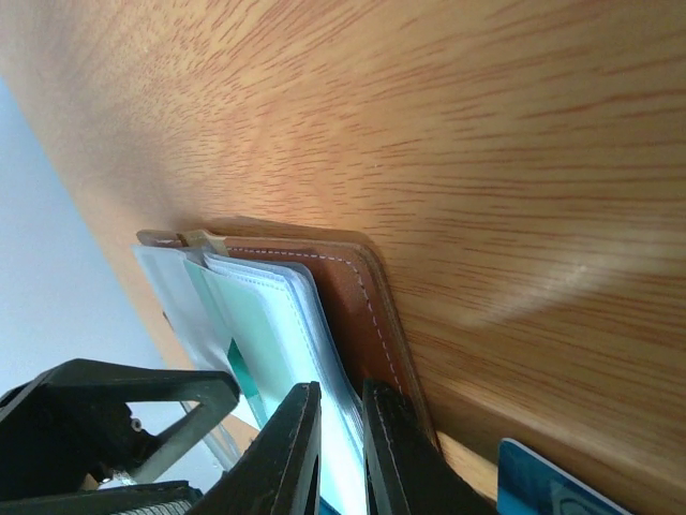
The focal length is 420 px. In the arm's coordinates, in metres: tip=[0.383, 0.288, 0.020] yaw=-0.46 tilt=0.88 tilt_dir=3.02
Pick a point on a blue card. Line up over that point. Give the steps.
Blue card: pixel (534, 487)
Where the gripper would land: (345, 402)
Error right in the picture ≈ 0.039 m
Error up in the picture ≈ 0.015 m (measured parallel to the ground, though from here the point appears below the landing spot)
Picture right, in the arm's axes = (cos(yaw), sin(yaw)) = (cos(-0.46), sin(-0.46)) = (0.896, -0.444)
Picture up, in the arm's axes = (-sin(yaw), cos(yaw)) = (0.444, 0.896)
Move = error right · picture right + error up · picture up = 0.039 · (0.896, -0.444) + 0.015 · (0.444, 0.896) = (0.042, -0.004) m
New position = tip + move = (0.383, 0.288) + (0.042, -0.004) = (0.425, 0.284) m
Distance to move = √(0.042² + (-0.004)²) = 0.042 m
Lined up before moving (within 0.02 m)? 0.042 ≥ 0.02, so no
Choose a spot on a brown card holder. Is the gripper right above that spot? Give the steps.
Brown card holder: pixel (346, 270)
Where the gripper would land: (345, 402)
Error right in the picture ≈ -0.005 m
Error up in the picture ≈ 0.033 m
Picture right, in the arm's axes = (cos(yaw), sin(yaw)) = (cos(-0.46), sin(-0.46)) = (0.896, -0.444)
Picture up, in the arm's axes = (-sin(yaw), cos(yaw)) = (0.444, 0.896)
Move = error right · picture right + error up · picture up = -0.005 · (0.896, -0.444) + 0.033 · (0.444, 0.896) = (0.010, 0.032) m
New position = tip + move = (0.383, 0.288) + (0.010, 0.032) = (0.393, 0.320) m
Distance to move = √(0.010² + 0.032²) = 0.034 m
Lined up (within 0.02 m)? 0.034 ≥ 0.02, so no
